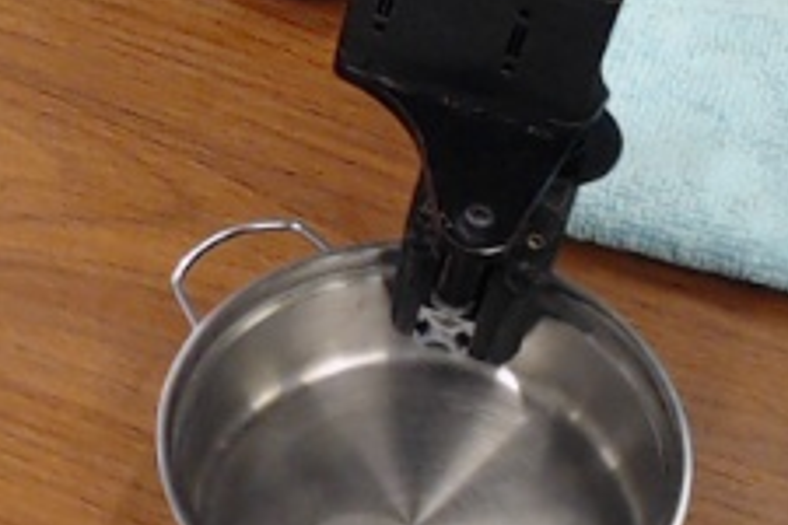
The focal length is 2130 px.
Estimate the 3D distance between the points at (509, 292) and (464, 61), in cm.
4.9
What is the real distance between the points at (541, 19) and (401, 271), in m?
0.064
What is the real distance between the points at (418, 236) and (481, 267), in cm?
3.5
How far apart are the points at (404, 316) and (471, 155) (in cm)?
5.5
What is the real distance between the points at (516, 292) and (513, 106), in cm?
3.9
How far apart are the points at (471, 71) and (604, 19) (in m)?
0.028
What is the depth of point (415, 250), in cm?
40.5
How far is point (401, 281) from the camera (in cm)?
41.4
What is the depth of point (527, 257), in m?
0.397
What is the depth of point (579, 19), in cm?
36.9
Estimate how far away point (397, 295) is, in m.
0.419
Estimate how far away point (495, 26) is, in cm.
37.6
